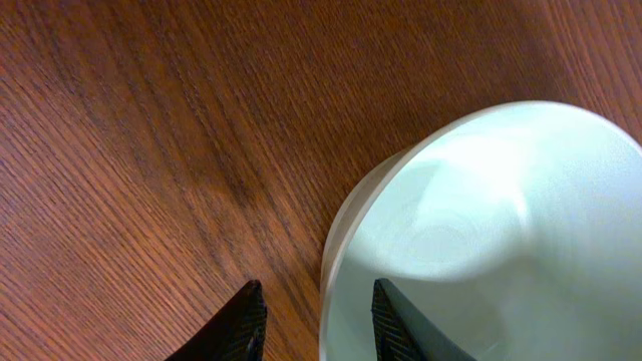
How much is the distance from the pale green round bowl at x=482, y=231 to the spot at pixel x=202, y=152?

12.0 cm.

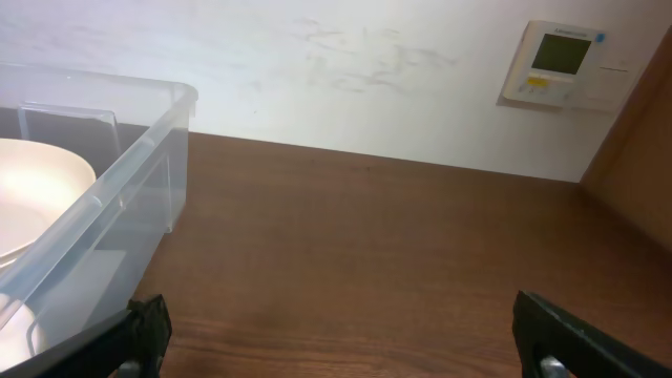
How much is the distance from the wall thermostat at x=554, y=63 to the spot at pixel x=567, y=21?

6.1 cm.

